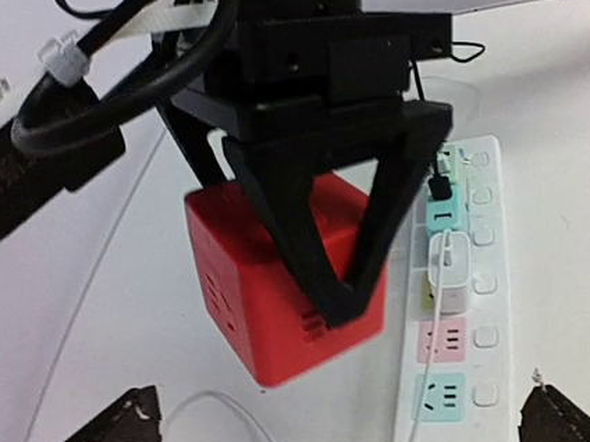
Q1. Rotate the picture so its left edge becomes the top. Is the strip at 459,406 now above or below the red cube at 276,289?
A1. below

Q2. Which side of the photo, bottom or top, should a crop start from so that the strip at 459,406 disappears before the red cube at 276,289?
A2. bottom

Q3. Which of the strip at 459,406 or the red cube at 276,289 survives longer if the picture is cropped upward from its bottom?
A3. the red cube

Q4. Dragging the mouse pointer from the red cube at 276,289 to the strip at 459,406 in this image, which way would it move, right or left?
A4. right

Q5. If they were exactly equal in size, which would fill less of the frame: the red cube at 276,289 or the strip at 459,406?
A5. the strip

